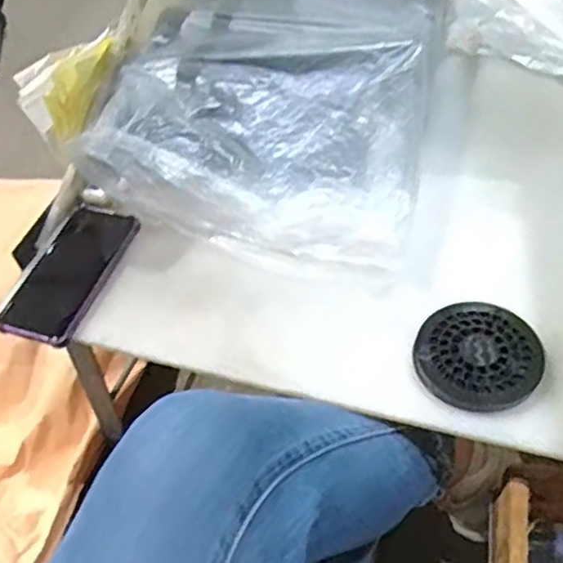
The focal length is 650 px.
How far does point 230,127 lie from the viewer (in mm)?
633

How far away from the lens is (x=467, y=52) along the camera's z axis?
811 millimetres

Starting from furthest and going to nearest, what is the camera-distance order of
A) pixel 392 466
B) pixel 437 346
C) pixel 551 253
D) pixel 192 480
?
pixel 551 253
pixel 437 346
pixel 392 466
pixel 192 480

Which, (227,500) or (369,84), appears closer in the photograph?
(227,500)

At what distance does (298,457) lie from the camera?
0.399 meters

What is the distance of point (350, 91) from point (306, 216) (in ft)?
0.451

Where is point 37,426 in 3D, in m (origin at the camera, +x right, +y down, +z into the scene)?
(-0.333, 0.199, 0.878)

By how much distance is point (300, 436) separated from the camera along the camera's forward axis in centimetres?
41.0

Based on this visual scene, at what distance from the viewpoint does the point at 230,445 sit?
1.188ft

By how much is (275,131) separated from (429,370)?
279 mm

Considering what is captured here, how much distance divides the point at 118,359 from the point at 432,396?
533 mm

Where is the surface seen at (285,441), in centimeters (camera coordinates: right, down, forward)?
(0.2, 9.8, 39.8)

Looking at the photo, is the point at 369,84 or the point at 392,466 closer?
the point at 392,466

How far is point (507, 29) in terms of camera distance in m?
0.793

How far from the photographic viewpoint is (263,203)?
59.1cm

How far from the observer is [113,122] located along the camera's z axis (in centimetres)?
59.1

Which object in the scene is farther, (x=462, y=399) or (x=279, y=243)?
(x=279, y=243)

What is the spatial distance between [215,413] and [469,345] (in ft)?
0.795

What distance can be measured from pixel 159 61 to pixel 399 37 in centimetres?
24.5

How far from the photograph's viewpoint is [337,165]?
2.050 feet

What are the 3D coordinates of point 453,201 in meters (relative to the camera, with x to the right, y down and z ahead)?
(0.166, -0.078, 0.632)

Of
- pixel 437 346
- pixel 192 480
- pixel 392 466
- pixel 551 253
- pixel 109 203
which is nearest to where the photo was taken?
pixel 192 480

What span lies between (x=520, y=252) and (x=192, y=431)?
375 mm
